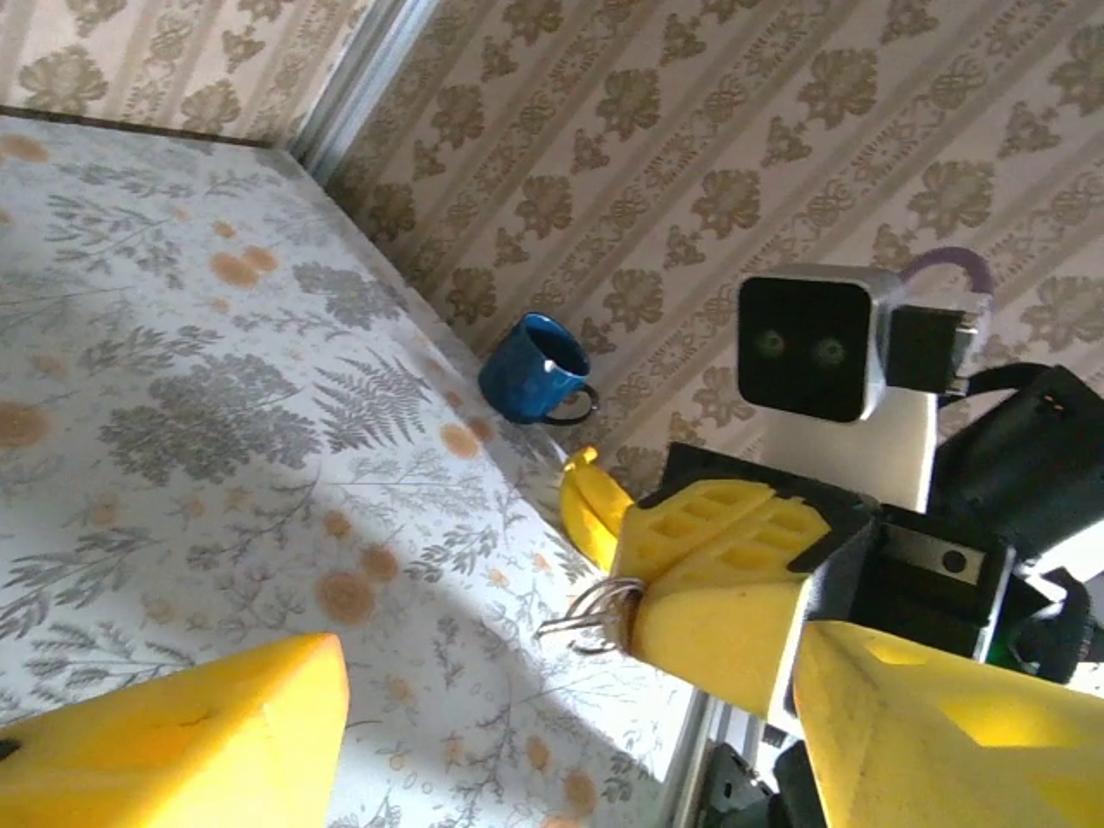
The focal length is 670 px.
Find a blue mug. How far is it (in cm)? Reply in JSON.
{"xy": [539, 366], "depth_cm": 64.9}
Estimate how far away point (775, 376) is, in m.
0.202
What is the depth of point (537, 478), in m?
0.658
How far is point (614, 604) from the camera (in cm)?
14.5
